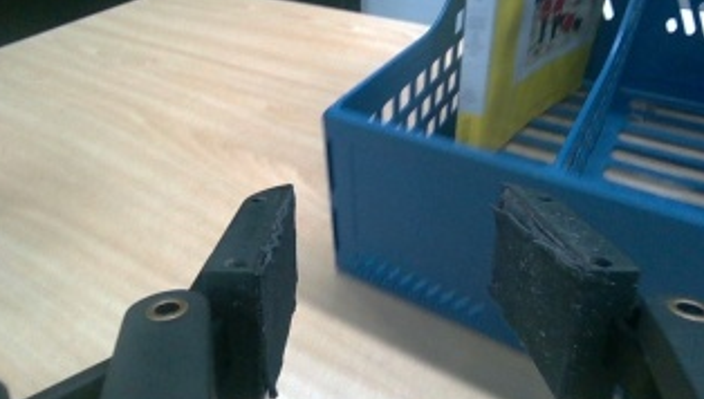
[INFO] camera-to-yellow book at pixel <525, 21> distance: 26.4 centimetres
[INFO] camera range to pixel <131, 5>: 58.2 centimetres
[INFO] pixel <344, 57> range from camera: 43.8 centimetres
